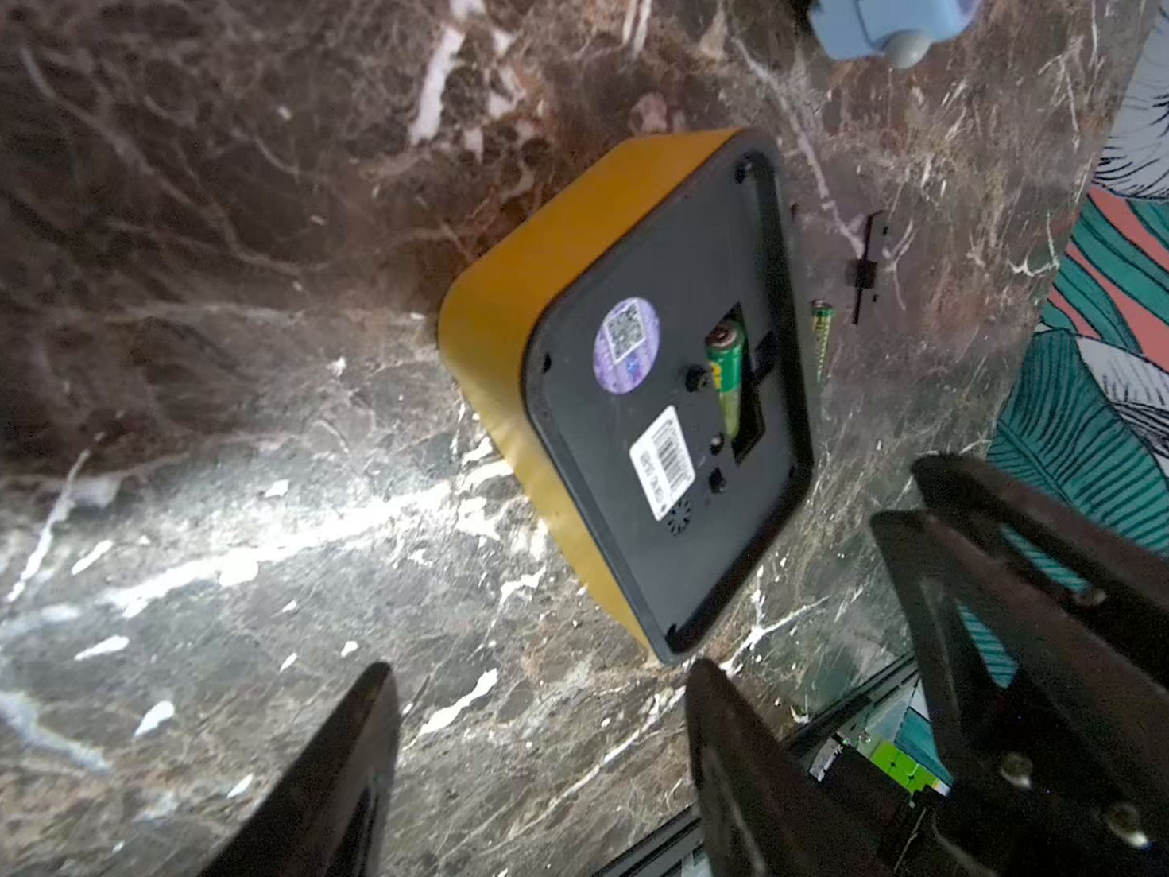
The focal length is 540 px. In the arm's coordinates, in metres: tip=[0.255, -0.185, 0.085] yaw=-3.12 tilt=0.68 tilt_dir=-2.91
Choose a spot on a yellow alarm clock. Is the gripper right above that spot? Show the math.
Yellow alarm clock: at (555, 254)
Going straight down, the gripper lands at: (379, 512)
Error right in the image ≈ 0.038 m
Error up in the image ≈ 0.064 m
Image right, in the arm's axes = (cos(yaw), sin(yaw)) = (cos(-3.12), sin(-3.12)) = (-1.000, -0.022)
Image up, in the arm's axes = (-sin(yaw), cos(yaw)) = (0.022, -1.000)
Move = error right * image right + error up * image up = 0.038 * (-1.000, -0.022) + 0.064 * (0.022, -1.000) = (-0.037, -0.065) m
Target = tip + move = (0.255, -0.185) + (-0.037, -0.065) = (0.218, -0.250) m
Length of the move = sqrt((-0.037)^2 + (-0.065)^2) = 0.075 m
Lined up (within 0.02 m)? 0.075 >= 0.02, so no
